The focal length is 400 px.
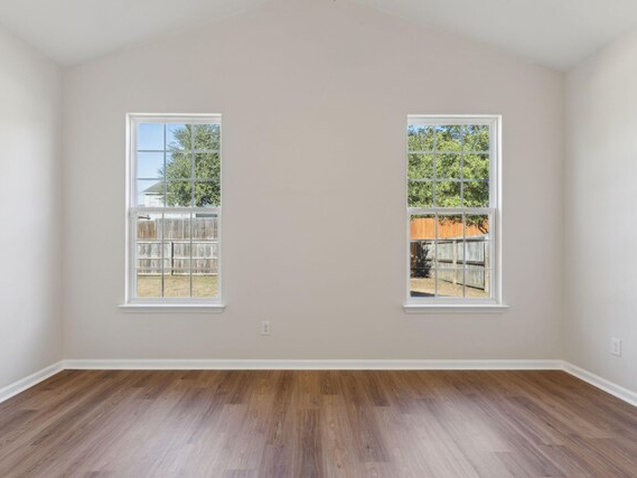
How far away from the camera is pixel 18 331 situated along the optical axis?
10.4 feet

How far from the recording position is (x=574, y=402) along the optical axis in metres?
2.85

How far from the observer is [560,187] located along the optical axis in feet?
11.9

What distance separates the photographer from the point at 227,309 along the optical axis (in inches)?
145

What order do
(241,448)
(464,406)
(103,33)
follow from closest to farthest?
(241,448) → (464,406) → (103,33)

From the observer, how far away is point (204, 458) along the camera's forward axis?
2.12m

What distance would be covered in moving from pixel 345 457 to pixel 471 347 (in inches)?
78.4

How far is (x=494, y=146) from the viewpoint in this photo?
3752 millimetres

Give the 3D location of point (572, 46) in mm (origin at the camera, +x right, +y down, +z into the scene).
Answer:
(2095, -1587, 3276)

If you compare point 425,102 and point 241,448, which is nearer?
point 241,448

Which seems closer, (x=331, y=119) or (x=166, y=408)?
(x=166, y=408)

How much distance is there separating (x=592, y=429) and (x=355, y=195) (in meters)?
2.40

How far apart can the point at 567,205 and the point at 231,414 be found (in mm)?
3299

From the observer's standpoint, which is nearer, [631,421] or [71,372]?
[631,421]

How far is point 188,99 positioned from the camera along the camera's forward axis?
12.2 feet

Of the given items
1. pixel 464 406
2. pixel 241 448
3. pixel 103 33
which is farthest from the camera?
pixel 103 33

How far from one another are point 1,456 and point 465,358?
132 inches

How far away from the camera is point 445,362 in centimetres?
363

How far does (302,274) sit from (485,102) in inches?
90.5

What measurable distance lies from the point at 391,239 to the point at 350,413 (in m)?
1.58

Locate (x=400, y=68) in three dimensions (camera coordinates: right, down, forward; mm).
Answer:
(748, -1553, 3667)

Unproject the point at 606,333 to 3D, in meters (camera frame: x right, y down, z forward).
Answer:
(2.28, 0.74, 3.14)

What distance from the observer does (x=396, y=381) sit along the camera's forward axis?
10.9 ft
